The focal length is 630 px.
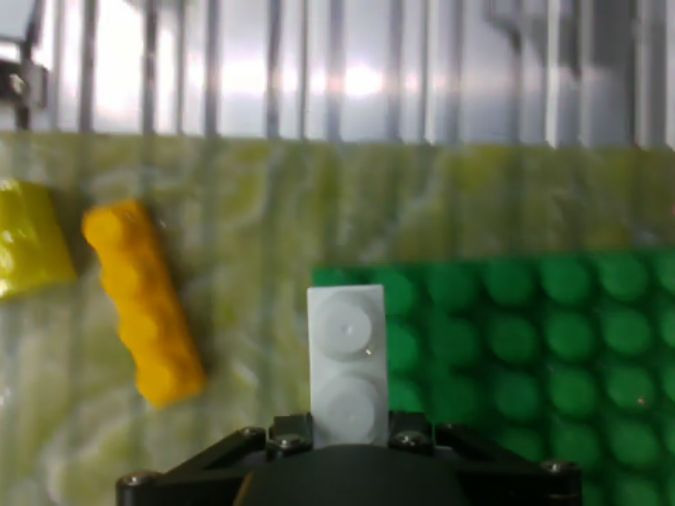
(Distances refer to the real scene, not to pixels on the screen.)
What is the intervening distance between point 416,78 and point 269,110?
0.10 m

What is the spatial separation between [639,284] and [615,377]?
0.05 metres

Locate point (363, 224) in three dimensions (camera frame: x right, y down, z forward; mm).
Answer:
(17, -18, 404)

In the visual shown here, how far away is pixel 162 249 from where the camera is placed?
0.40m

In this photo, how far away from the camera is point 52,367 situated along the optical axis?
0.40 metres

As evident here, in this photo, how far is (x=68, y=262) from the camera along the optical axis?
1.290ft

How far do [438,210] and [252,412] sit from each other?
0.17 meters

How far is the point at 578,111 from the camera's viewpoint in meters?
0.41

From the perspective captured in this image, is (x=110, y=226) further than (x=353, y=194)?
No

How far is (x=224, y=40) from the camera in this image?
16.12 inches

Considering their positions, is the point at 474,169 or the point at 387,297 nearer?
the point at 387,297

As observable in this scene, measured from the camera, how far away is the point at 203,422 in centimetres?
40.2

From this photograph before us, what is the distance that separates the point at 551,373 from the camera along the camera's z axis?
34.3 centimetres

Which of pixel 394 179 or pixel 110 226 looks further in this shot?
pixel 394 179

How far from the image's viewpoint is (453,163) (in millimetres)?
405

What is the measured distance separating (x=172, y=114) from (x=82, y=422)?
0.657ft

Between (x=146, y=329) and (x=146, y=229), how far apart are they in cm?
6.0

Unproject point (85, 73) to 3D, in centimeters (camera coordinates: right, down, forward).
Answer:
(-15.9, -11.3, 40.9)

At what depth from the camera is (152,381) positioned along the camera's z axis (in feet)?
1.21

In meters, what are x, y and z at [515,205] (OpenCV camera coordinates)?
(0.114, -0.030, 0.403)

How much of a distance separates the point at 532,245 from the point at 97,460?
30.4 centimetres
